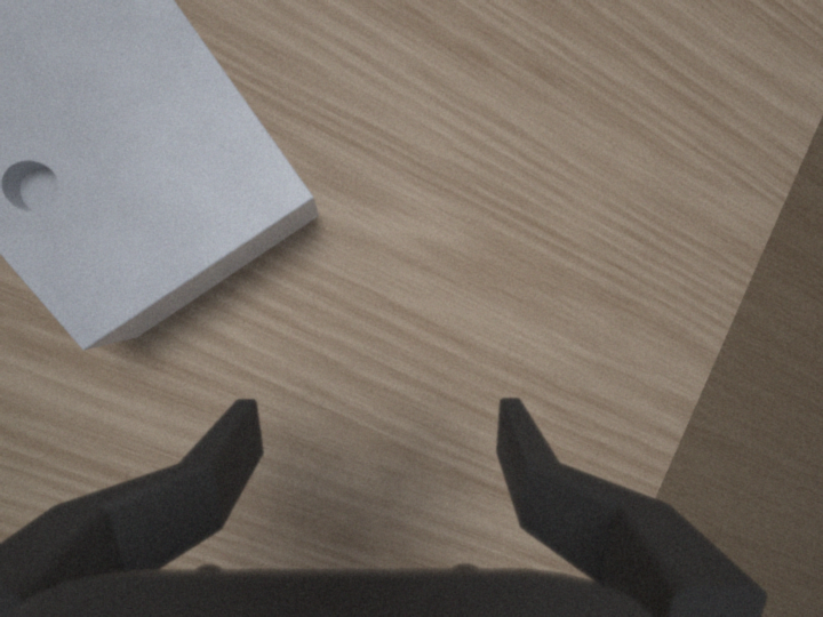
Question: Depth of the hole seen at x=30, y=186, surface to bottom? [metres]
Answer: 0.010

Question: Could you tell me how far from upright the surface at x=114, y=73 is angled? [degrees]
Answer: 90

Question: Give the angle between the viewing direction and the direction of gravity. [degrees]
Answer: 11

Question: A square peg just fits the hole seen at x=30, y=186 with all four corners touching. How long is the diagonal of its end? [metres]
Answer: 0.022

